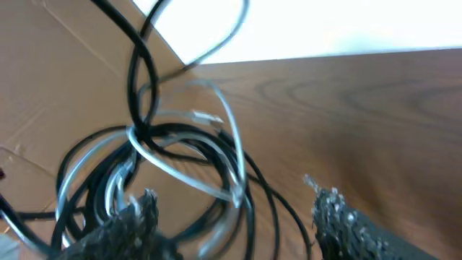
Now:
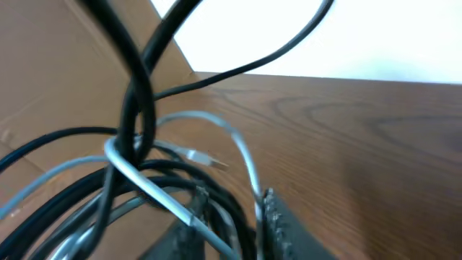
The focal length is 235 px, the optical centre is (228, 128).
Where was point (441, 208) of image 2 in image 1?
[398, 161]
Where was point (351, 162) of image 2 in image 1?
[327, 133]
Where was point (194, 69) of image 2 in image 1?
[184, 63]
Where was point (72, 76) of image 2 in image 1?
[69, 85]
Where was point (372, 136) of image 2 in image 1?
[345, 107]
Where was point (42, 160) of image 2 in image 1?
[54, 168]
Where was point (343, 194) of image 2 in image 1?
[321, 161]
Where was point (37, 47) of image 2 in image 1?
[33, 62]
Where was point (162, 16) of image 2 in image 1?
[145, 16]
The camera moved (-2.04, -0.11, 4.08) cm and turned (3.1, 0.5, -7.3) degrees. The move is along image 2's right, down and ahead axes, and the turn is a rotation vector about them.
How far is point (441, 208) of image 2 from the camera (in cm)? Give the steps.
Match in image 1: (398, 161)
Lens distortion: small
Without the rotation = (398, 161) rotated by (-3.1, -0.5, 7.3) degrees = (390, 195)
Shift in x = 390 − 441 = -51 px
Pixels from centre = 390 − 228 = 162 px
Depth = (focal length × move right − pixels from centre × move ahead) ÷ shift = (235 × (-2.04) − 162 × 4.08) ÷ (-51) = (-479.4 − 660.96) ÷ (-51) = -1140.36 ÷ (-51) = 22.4 cm
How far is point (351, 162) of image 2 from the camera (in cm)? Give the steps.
Match in image 1: (327, 133)
Lens distortion: small
Without the rotation = (327, 133) rotated by (-3.1, -0.5, 7.3) degrees = (323, 158)
Shift in x = 323 − 351 = -28 px
Pixels from centre = 323 − 228 = 95 px
Depth = (focal length × move right − pixels from centre × move ahead) ÷ shift = (235 × (-2.04) − 95 × 4.08) ÷ (-28) = (-479.4 − 387.6) ÷ (-28) = -867 ÷ (-28) = 31.0 cm
